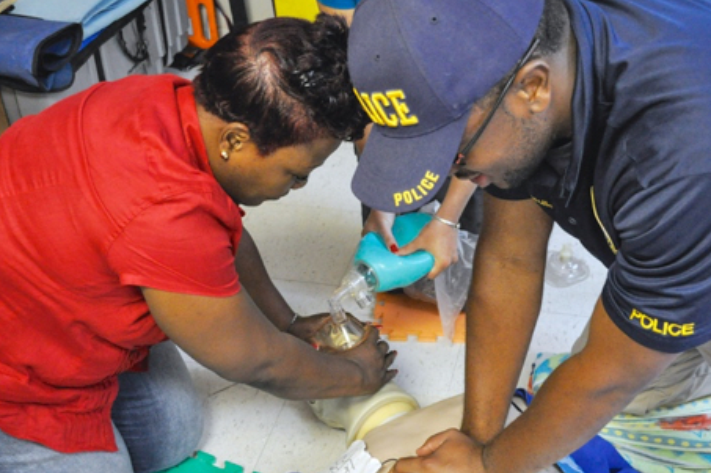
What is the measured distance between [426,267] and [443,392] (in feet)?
1.20

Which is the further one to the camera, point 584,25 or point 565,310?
point 565,310

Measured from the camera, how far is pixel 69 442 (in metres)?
1.70

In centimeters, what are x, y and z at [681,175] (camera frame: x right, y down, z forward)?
(38, -7, 99)

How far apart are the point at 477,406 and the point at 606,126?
67 centimetres

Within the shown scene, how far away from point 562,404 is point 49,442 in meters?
0.99

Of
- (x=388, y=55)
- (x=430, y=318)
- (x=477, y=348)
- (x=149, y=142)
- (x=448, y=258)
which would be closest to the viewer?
(x=388, y=55)

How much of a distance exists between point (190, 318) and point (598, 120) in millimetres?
718

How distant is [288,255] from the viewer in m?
2.70

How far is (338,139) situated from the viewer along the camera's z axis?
1.39m

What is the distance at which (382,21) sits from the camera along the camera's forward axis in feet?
3.37

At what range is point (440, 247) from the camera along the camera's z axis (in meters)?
2.03

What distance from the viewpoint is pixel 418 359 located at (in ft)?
7.50

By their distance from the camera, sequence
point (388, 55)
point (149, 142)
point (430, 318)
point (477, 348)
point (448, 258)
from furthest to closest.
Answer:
point (430, 318), point (448, 258), point (477, 348), point (149, 142), point (388, 55)

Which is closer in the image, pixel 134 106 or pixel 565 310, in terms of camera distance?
pixel 134 106

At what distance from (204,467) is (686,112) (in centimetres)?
147

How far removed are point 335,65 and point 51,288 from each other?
1.99ft

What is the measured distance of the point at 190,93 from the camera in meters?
1.45

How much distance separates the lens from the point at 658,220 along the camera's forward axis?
102 centimetres

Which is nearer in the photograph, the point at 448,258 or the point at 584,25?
the point at 584,25

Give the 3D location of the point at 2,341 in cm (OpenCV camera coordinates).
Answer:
(-62, 19, 154)

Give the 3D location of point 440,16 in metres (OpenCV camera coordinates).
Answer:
(0.10, -0.26, 1.00)

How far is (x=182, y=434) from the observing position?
6.62 ft
